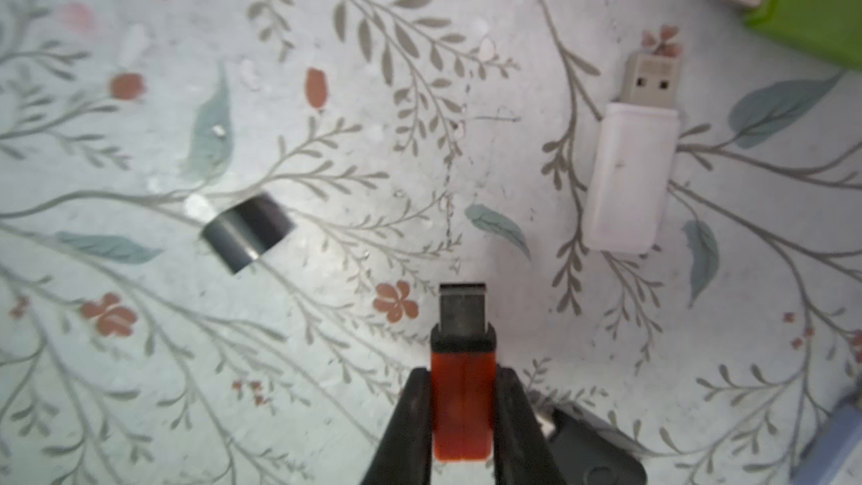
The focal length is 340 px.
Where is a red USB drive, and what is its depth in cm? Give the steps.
Pixel: (464, 338)
Edges: (431, 372), (495, 372)
Size in pixels = 495 - 431 = 64 px
Real size ≈ 1.7 cm
Depth = focal length × real size / size in pixels = 340 × 1.7 / 64 = 9.0 cm
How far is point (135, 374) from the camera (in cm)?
11.0
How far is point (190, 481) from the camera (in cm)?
12.2
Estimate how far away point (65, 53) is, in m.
0.087
